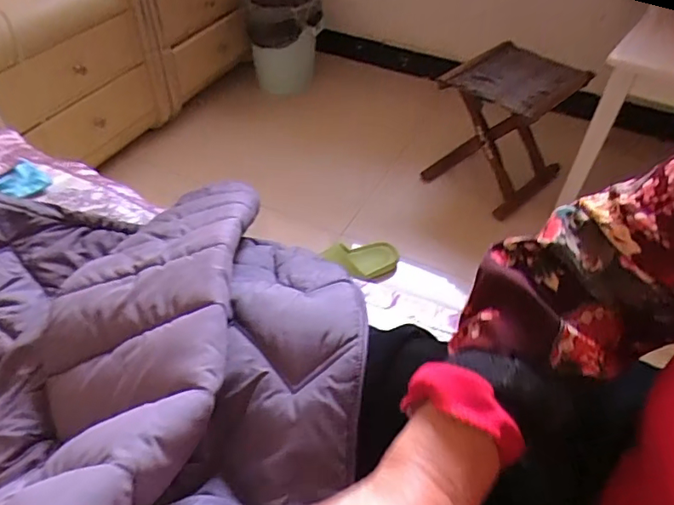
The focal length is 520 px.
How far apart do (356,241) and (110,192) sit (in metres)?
0.614

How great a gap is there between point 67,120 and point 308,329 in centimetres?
114.0

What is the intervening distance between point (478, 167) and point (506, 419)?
1112 millimetres

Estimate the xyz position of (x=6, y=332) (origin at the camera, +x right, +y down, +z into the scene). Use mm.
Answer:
(-303, 74, 479)

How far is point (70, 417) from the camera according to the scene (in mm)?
390

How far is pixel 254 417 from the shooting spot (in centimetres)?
37.5

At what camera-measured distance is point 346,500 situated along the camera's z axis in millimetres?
275

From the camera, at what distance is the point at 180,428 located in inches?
12.16

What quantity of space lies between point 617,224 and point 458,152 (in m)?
1.190

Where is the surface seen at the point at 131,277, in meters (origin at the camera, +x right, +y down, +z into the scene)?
(-0.171, 0.021, 0.434)

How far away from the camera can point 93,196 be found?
72.5 centimetres

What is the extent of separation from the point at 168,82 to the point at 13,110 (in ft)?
1.166

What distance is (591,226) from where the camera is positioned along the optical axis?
338 millimetres

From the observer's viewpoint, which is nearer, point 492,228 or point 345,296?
point 345,296

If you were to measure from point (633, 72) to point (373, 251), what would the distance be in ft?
2.175

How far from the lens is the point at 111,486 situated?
272mm

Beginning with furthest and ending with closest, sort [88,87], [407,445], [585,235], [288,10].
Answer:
[288,10] → [88,87] → [585,235] → [407,445]

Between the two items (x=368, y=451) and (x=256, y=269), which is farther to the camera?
(x=256, y=269)

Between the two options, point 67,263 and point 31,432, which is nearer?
point 31,432

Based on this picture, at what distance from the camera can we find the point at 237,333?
1.345 ft

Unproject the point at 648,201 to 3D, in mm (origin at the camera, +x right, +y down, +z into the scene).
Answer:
(182, -30, 304)

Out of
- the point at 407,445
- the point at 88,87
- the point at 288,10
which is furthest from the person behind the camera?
the point at 288,10

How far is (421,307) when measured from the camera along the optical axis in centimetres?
66.5
